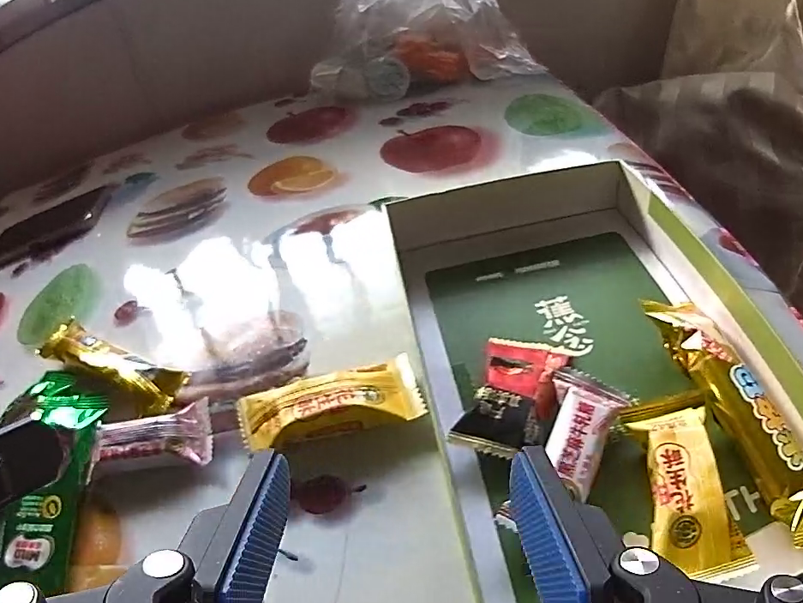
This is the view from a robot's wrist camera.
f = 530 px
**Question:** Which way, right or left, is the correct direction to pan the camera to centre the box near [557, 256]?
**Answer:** right

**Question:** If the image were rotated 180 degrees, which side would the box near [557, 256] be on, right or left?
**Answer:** left

